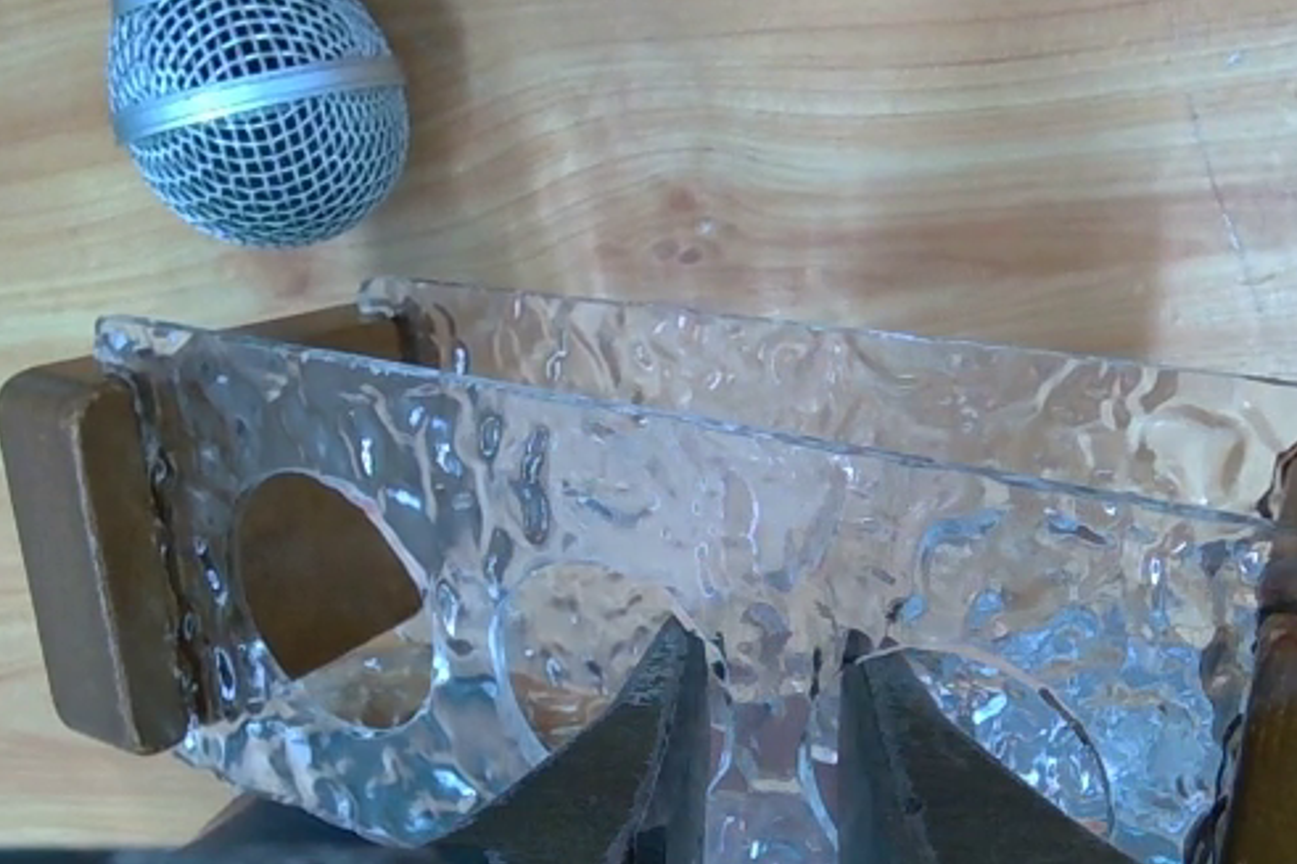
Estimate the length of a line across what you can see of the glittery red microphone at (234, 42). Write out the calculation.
Real size ≈ 4.3 cm
Endpoints: (110, 71), (364, 12)
Apparent size = √((364 - 110)² + (71 - 12)²) = 261 px
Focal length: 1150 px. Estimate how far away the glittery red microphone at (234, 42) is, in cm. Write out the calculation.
Depth = focal length × real size / apparent size = 1150 × 4.3 / 261 = 18.9 cm
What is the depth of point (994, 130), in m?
0.22
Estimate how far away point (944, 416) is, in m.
0.19
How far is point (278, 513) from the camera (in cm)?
17.2
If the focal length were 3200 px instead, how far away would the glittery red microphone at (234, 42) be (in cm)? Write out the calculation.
Depth = focal length × real size / apparent size = 3200 × 4.3 / 261 = 52.7 cm
